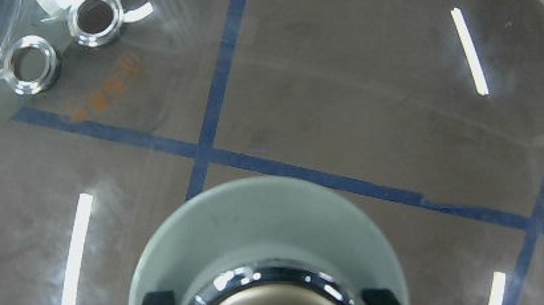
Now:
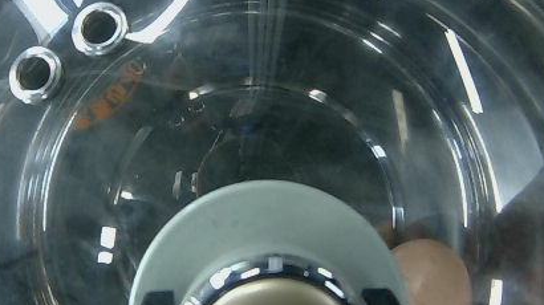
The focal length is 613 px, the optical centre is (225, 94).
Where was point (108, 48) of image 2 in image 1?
moved
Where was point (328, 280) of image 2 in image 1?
moved
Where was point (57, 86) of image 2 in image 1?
moved
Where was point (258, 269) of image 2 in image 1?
moved
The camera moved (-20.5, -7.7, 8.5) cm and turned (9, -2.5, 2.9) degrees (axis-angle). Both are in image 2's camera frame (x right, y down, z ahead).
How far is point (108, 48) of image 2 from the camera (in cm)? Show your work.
Same point in image 1: it moved, so can't triangulate
Depth by eye ≈ 22.3 cm
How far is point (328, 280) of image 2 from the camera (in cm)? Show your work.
Same point in image 1: it moved, so can't triangulate
Depth by eye ≈ 13.3 cm
